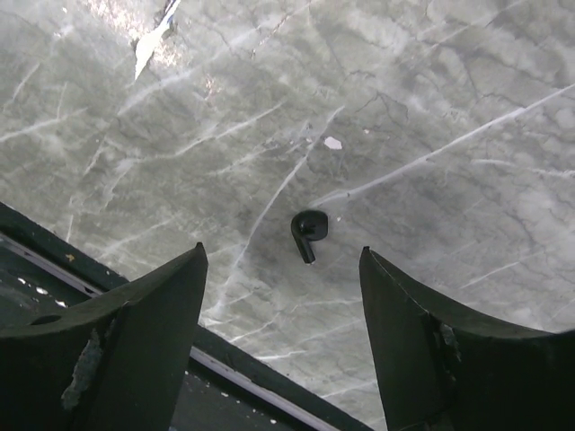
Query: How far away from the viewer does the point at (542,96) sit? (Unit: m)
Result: 0.144 m or so.
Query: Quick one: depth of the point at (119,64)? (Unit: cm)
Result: 14.9 cm or so.
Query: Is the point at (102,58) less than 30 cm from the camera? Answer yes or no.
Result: Yes
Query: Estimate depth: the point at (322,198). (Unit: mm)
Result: Estimated at 171 mm.
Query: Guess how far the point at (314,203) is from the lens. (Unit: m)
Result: I'd say 0.172 m.
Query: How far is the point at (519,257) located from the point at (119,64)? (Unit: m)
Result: Around 0.210 m.
